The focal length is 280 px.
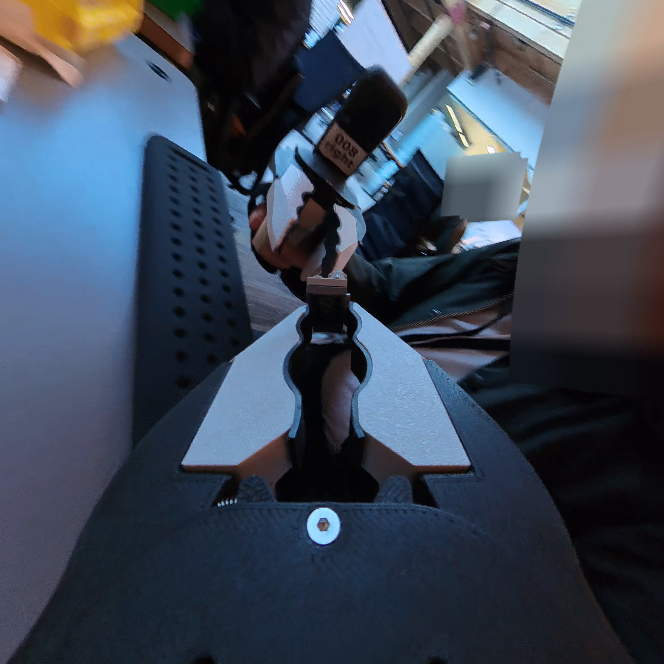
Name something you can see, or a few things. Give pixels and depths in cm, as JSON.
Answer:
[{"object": "black perforated panel", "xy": [186, 269], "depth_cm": 26.6}, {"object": "small lego assembly", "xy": [326, 289], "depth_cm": 11.0}]

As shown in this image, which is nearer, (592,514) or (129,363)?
(129,363)

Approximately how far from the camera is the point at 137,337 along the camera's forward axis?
214mm

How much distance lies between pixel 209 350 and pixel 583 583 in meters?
0.242

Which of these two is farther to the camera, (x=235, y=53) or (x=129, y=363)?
(x=235, y=53)

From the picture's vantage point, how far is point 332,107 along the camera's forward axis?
4.118 m

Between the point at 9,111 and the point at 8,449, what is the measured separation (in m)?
0.295

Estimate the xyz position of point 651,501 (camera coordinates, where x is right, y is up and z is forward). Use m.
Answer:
(0.248, -0.132, 0.216)

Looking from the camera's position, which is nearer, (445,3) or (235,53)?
(235,53)

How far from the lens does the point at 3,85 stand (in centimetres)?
24.9

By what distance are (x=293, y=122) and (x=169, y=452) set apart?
4.212ft

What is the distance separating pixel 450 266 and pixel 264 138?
1038mm

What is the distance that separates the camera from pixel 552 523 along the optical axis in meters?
0.054

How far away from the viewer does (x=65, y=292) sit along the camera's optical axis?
0.661 feet

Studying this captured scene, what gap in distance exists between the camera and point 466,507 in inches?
2.21

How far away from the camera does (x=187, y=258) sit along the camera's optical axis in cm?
27.3

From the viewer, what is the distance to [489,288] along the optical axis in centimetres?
36.8

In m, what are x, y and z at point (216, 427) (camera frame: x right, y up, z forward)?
(-0.030, -0.025, 0.073)
